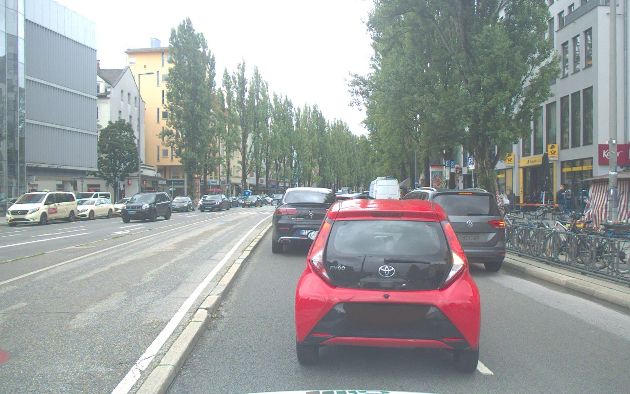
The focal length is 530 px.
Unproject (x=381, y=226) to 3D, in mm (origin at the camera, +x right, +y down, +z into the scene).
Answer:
(618, 314, 5325)

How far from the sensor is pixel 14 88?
41740 mm

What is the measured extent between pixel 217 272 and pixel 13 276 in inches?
137

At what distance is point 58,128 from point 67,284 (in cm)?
5266

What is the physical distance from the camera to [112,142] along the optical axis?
221 feet

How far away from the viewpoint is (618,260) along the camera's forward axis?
353 inches

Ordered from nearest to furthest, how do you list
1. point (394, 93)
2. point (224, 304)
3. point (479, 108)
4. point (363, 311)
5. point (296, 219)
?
point (363, 311)
point (224, 304)
point (296, 219)
point (479, 108)
point (394, 93)

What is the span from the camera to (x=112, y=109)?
74.5 metres

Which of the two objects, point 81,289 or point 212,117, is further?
point 212,117

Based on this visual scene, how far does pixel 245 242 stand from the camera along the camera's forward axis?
14.6 meters

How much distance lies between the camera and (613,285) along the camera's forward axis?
850cm

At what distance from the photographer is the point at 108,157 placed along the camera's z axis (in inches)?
2681

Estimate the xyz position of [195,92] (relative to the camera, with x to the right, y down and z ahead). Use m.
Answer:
(-17.83, -13.89, 75.98)

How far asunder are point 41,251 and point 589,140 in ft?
116

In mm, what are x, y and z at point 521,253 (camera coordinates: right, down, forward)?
(4746, 1353, 12497)

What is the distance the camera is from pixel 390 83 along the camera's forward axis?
105 feet

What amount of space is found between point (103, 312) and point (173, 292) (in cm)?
132

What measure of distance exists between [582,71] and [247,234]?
27.6 metres

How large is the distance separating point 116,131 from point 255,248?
6114cm

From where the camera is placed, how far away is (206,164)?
262 feet

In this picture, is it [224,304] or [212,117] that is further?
[212,117]

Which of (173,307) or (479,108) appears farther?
(479,108)

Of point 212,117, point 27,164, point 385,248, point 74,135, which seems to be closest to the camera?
point 385,248
